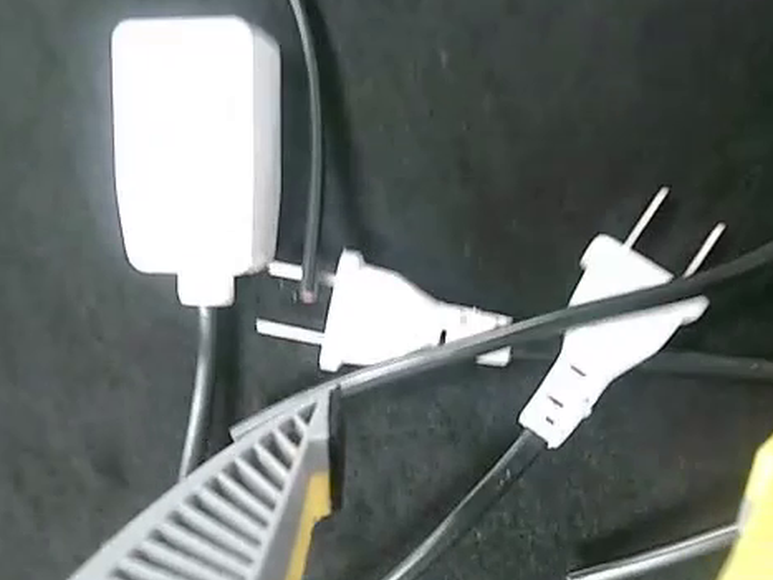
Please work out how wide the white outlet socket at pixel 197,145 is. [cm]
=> ~3.3 centimetres.
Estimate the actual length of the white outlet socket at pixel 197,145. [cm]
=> ~5.7 centimetres.
